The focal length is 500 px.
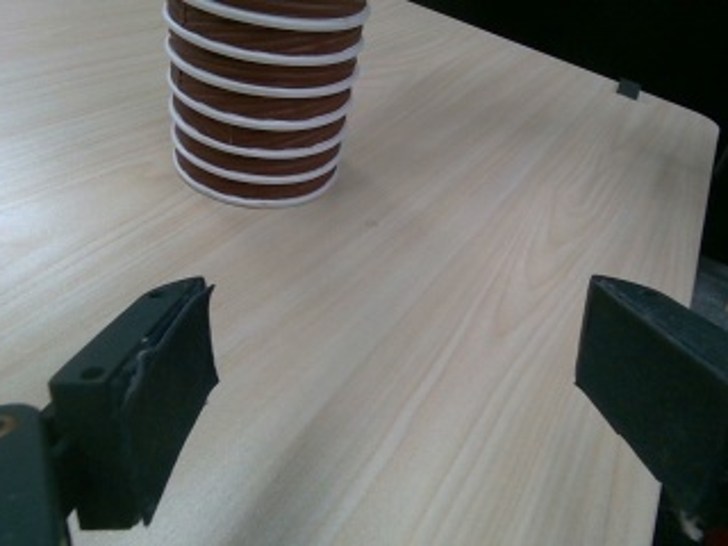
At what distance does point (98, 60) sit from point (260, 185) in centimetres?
18.2

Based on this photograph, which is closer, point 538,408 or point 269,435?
point 269,435

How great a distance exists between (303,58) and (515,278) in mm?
137

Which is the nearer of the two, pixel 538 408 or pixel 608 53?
pixel 538 408

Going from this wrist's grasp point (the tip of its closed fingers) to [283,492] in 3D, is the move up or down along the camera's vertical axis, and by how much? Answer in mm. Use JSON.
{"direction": "down", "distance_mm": 57}

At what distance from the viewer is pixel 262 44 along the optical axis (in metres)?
0.187

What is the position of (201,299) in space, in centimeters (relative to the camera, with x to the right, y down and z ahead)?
(-3.1, 0.5, 9.2)

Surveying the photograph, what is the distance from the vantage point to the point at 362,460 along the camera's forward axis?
15.7 cm

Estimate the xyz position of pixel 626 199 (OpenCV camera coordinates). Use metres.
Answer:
(0.169, -0.048, 0.323)

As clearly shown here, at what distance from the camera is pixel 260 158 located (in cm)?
22.0

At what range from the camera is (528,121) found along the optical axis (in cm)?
38.5

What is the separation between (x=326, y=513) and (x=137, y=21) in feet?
1.280

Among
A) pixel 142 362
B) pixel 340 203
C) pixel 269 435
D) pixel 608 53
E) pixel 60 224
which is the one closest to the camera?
pixel 142 362

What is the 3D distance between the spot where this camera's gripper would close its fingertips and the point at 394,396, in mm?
72

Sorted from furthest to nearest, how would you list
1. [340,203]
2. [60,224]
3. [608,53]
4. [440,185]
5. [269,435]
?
[608,53], [440,185], [340,203], [60,224], [269,435]

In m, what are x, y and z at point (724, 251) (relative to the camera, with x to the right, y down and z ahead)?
(0.927, -0.055, 1.291)

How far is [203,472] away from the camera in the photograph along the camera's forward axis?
14.3cm

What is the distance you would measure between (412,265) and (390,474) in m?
0.102

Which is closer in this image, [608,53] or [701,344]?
[701,344]

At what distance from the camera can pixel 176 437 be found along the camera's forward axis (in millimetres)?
82

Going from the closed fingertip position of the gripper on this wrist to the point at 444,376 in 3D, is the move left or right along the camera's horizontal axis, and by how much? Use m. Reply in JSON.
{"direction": "right", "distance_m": 0.024}

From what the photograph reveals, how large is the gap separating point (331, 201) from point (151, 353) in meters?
0.189

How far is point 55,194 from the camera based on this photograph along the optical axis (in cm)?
21.5

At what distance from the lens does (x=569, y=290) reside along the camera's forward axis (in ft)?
0.791

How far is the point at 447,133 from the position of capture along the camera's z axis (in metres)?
0.340

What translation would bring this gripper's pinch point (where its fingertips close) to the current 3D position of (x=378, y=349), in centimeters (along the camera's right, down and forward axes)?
(0.0, 2.2, 7.7)

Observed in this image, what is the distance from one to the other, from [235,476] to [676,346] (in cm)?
12.1
